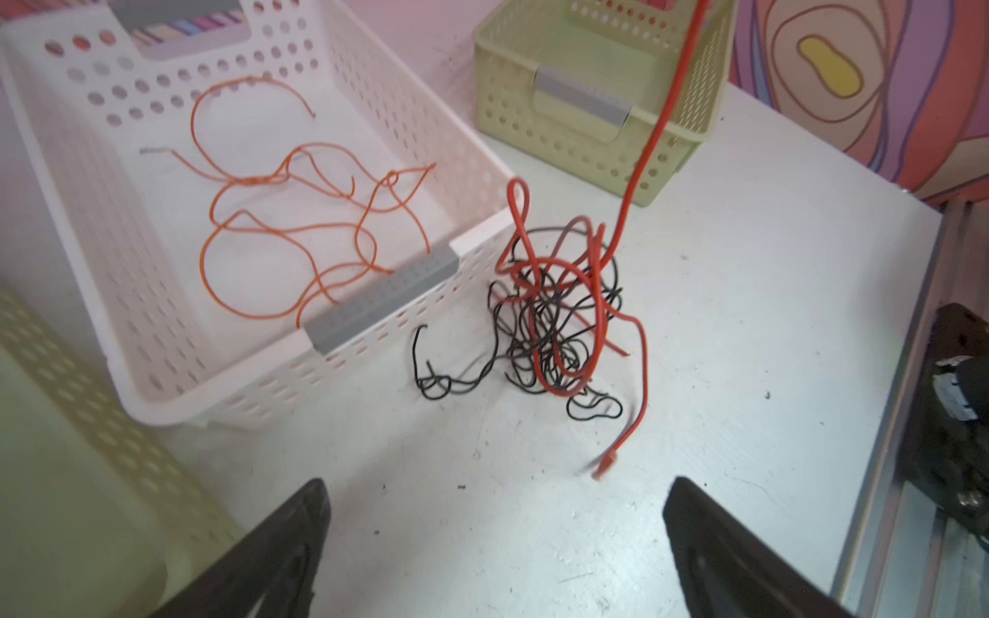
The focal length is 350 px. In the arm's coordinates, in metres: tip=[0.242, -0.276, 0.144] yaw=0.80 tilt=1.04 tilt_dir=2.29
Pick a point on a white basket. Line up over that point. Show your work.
White basket: pixel (375, 299)
Going straight down, the gripper lands at: (465, 524)
Error right in the image ≈ -0.052 m
Error up in the image ≈ 0.083 m
Image right, in the arm's axes = (cos(yaw), sin(yaw)) = (cos(0.80), sin(0.80)) = (0.697, 0.717)
Image up, in the arm's axes = (-sin(yaw), cos(yaw)) = (-0.717, 0.697)
Move = error right · image right + error up · image up = -0.052 · (0.697, 0.717) + 0.083 · (-0.717, 0.697) = (-0.096, 0.021) m
Target = tip + move = (0.242, -0.276) + (-0.096, 0.021) = (0.146, -0.255) m
Length of the move = √((-0.096)² + 0.021²) = 0.098 m
Already lined up (within 0.02 m)? 0.098 ≥ 0.02, so no
